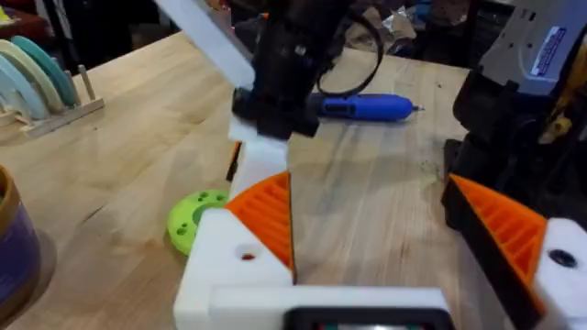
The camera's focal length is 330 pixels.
(1) The spot at pixel (120, 291) or the spot at pixel (416, 256), farther from camera?
Solution: spot at pixel (416, 256)
(2) Tell me by how much the spot at pixel (113, 91) is farther from the camera than the spot at pixel (387, 217). Measure in cm.
Solution: 21.8
(3) How far is the spot at pixel (515, 157) from me, looking through this camera (cm)?
Solution: 36.1
(4) Estimate the camera's range to the spot at pixel (457, 77). Measure in cm.
Solution: 79.0
